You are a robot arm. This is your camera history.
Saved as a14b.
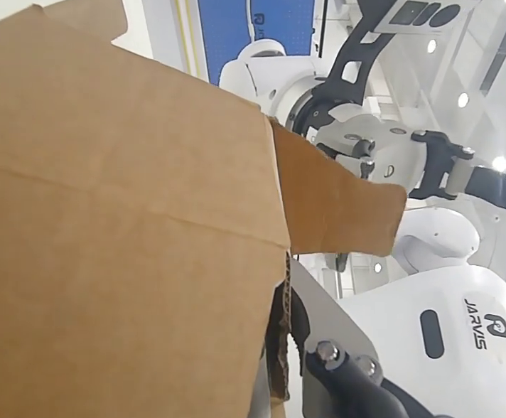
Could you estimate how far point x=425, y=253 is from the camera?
About 552 millimetres.

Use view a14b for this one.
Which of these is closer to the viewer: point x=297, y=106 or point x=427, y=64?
Point x=297, y=106.

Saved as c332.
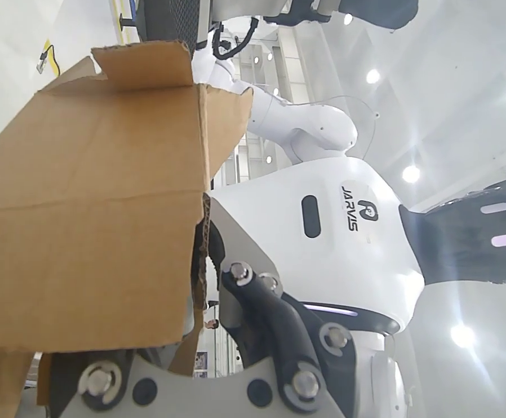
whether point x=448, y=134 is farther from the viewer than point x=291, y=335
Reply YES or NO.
YES.

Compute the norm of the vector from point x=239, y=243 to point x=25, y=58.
About 480 millimetres.

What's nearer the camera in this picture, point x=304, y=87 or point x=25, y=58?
Point x=25, y=58.

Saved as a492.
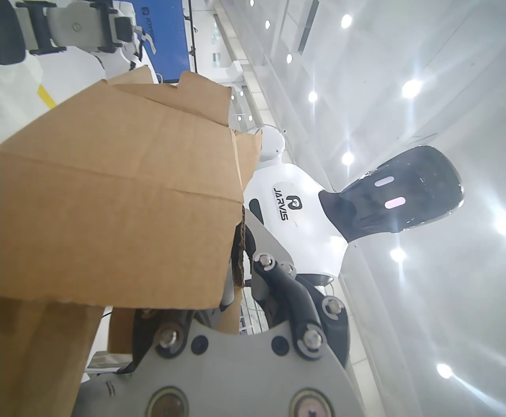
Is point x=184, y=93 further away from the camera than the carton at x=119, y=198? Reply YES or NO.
YES.

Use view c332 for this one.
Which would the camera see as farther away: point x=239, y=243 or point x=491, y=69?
Point x=491, y=69.

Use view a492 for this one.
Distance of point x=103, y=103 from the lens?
About 81 millimetres.

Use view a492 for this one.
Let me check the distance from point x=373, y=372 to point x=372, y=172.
About 6010 millimetres.

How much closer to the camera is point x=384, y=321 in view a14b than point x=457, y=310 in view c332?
3536 millimetres.

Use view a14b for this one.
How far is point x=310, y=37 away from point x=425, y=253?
About 2960 millimetres.

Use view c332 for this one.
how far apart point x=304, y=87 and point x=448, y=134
About 2919 millimetres.

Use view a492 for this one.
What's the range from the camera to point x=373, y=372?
About 4092 millimetres.

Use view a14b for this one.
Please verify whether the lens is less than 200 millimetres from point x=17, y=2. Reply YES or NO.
NO.

